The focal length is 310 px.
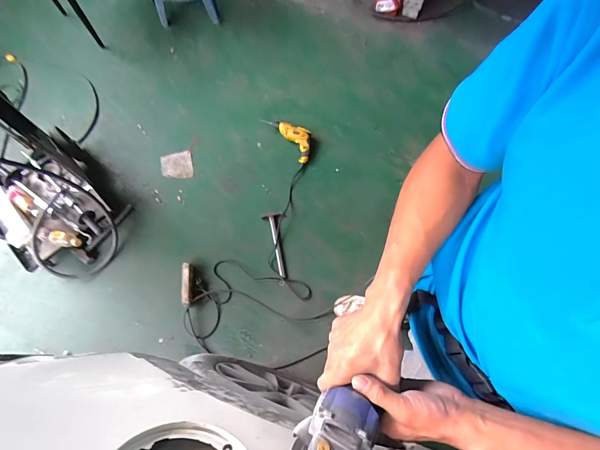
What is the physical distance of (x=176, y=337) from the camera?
1319 mm

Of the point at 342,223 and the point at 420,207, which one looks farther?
the point at 342,223

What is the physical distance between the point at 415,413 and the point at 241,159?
4.852ft

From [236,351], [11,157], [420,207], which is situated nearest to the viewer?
[420,207]

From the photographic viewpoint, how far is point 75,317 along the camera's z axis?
136.5cm

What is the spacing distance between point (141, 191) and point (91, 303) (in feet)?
1.97

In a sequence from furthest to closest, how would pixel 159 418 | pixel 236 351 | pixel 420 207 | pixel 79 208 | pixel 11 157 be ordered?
pixel 11 157
pixel 79 208
pixel 236 351
pixel 159 418
pixel 420 207

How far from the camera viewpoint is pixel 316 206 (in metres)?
1.52

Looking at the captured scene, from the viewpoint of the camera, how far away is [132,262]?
147.1 centimetres

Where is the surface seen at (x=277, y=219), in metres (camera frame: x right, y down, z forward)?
(-0.107, -0.027, 1.509)

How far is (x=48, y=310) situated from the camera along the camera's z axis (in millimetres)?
1393

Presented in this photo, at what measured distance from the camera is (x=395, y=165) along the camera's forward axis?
62.07 inches

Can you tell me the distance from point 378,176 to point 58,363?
1.38 m

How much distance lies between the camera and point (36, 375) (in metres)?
0.51

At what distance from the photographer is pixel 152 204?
5.362ft

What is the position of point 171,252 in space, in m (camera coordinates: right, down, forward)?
(-0.631, 0.135, 1.540)

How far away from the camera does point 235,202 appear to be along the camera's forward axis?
159.7 centimetres

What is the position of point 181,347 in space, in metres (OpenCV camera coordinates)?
(-0.495, 0.514, 1.317)

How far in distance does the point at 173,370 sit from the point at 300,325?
76.3cm

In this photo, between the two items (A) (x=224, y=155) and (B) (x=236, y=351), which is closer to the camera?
(B) (x=236, y=351)

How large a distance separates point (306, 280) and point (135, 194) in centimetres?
102.0

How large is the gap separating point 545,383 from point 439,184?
218 millimetres

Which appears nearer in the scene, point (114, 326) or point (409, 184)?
point (409, 184)
